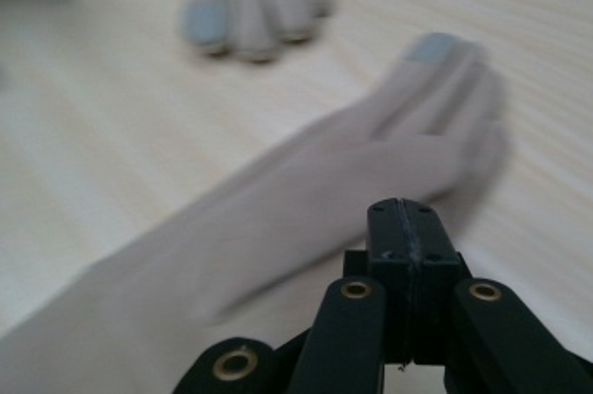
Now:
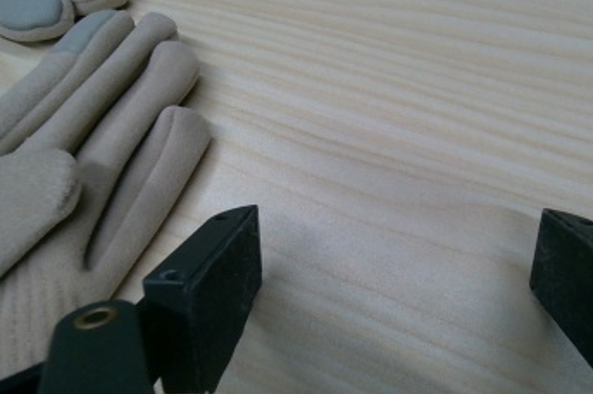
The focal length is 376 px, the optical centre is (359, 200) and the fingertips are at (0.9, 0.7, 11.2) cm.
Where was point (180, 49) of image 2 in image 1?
[491, 78]
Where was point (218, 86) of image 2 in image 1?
[514, 112]
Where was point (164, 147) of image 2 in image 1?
[489, 151]
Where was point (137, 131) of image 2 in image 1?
[473, 134]
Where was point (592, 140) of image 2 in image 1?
out of view
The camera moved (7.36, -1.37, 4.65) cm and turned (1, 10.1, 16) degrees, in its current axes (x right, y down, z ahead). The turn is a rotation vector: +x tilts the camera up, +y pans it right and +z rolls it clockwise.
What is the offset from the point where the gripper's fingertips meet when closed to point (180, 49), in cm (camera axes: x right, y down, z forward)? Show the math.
Match in image 1: (491, 78)
Lens distortion: small
With the camera's turn undone = (491, 78) rotated by (-1, -10.1, -16) degrees = (385, 68)
Shift in x = 385 - 180 = 205 px
Pixels from centre = 385 - 359 = 26 px
Depth = (focal length × move right - pixels from centre × move ahead) / shift = (376 × 7.36 - 26 × 4.65) / 205 = (2767.36 - 120.9) / 205 = 2646.46 / 205 = 12.9 cm
Right of the camera = (x - centre x) × depth / focal length = (180 - 359) × 12.9 / 376 = -6.1 cm
Down from the camera = (y - centre y) × depth / focal length = (49 - 200) × 12.9 / 376 = -5.2 cm
From the fingertips = (right, down, depth) - fingertips = (-6.1, -5.2, 12.9) - (0.9, 0.7, 11.2) = (-7.0, -5.9, 1.7) cm
Would the fingertips close on that exact spot? no
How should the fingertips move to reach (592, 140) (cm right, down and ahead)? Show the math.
Match in image 1: out of view, so can't triangulate
Depth by eye ≈ 12.8 cm
Right of the camera = (x - centre x) × depth / focal length = (592 - 359) × 12.8 / 376 = 7.9 cm
Down from the camera = (y - centre y) × depth / focal length = (140 - 200) × 12.8 / 376 = -2.0 cm
From the fingertips = (right, down, depth) - fingertips = (7.9, -2.0, 12.8) - (0.9, 0.7, 11.2) = (7.0, -2.7, 1.6) cm
Would the fingertips close on that exact spot? no
